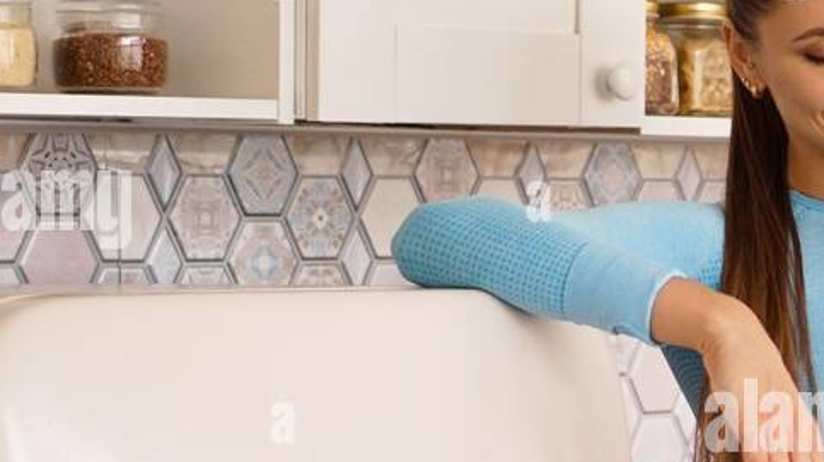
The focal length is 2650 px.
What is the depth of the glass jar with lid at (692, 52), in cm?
266.2
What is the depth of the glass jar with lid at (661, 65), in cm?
262.7
